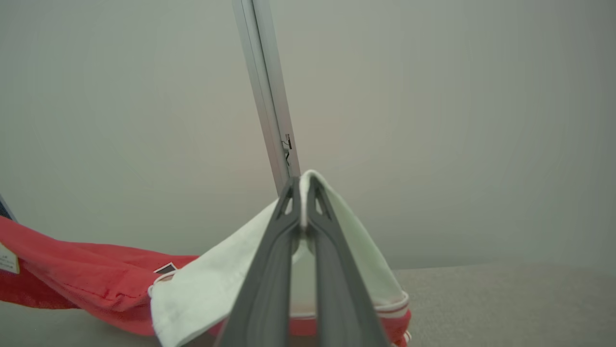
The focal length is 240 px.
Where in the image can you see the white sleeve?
(216, 289)

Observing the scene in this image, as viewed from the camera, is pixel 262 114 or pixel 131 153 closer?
pixel 262 114

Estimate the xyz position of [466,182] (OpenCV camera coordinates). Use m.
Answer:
(0.343, 0.026, 0.489)

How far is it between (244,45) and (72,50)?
0.409 metres

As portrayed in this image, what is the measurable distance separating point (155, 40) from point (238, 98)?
0.204m

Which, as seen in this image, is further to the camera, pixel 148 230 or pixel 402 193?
pixel 148 230

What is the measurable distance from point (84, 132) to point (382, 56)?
0.727 m

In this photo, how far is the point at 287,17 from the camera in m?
0.421

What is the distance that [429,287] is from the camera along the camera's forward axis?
0.286m

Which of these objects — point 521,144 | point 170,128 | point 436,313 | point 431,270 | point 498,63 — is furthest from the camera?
point 170,128

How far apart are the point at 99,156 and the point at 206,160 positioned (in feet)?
1.002

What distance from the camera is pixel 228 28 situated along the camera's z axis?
442mm

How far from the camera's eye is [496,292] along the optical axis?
0.859ft

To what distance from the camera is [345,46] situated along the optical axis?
0.425 m

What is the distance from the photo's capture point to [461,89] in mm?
424

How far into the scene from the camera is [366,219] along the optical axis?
1.827 ft

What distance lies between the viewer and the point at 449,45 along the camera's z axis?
0.400 meters

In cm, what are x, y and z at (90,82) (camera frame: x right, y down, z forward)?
(-49.5, -20.4, 52.4)
